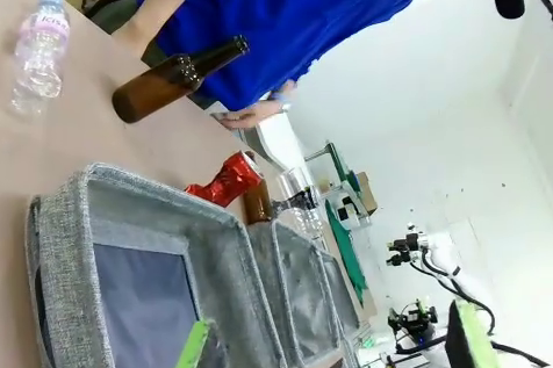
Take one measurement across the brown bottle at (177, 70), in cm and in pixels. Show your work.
Real size ≈ 5.3 cm
Endpoints: (171, 56), (189, 93)
Size in pixels = √((189 - 171)² + (93 - 56)²) = 41 px
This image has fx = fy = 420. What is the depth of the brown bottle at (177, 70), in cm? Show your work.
Distance = focal length · real size / size in pixels = 420 · 5.3 / 41 = 54.3 cm
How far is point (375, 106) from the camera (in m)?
3.156
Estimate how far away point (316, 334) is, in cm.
75.7
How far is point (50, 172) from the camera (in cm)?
36.9
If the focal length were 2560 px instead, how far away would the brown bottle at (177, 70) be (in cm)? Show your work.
Distance = focal length · real size / size in pixels = 2560 · 5.3 / 41 = 330.9 cm
